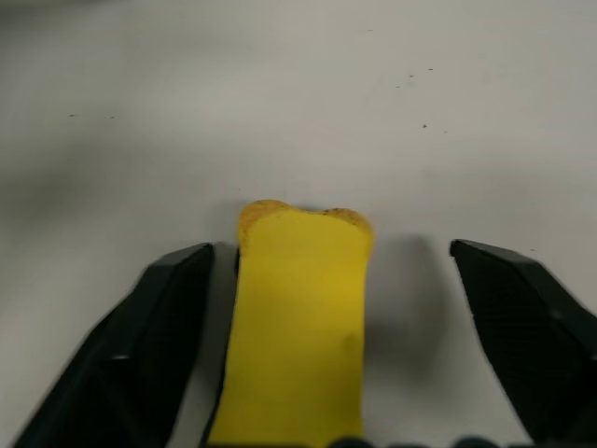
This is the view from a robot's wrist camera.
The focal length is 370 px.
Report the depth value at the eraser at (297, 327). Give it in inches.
roughly 3.3 in
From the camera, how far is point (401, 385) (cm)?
roughly 9.2 cm
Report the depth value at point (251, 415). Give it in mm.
roughly 72 mm
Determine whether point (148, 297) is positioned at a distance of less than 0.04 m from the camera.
no
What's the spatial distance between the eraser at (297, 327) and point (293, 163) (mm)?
roughly 56 mm
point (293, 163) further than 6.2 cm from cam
yes
